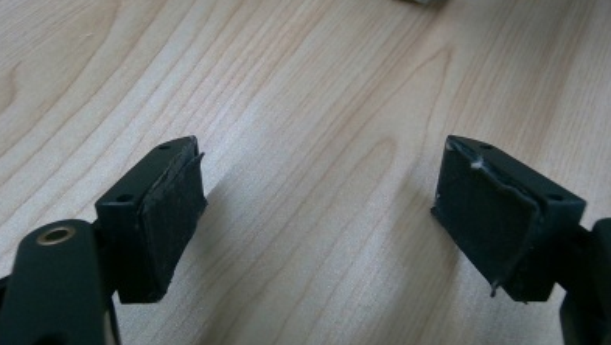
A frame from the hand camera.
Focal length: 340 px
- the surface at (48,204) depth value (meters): 0.10
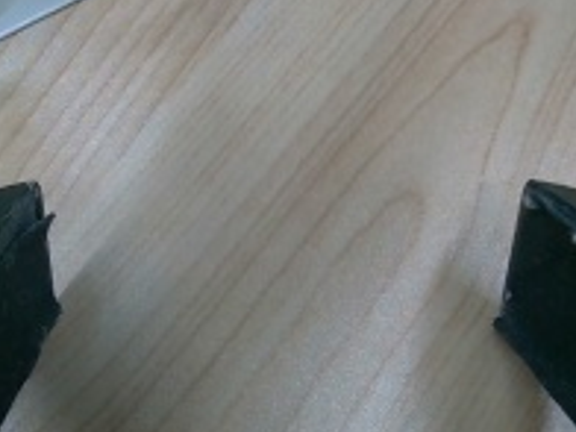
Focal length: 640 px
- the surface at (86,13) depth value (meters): 0.13
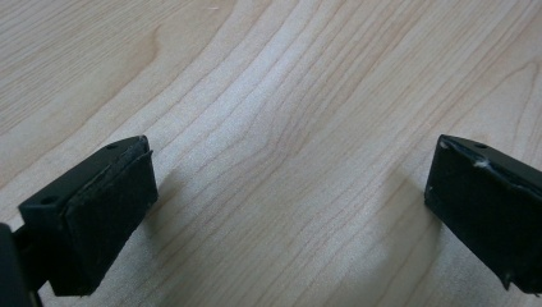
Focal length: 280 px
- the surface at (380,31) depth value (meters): 0.12
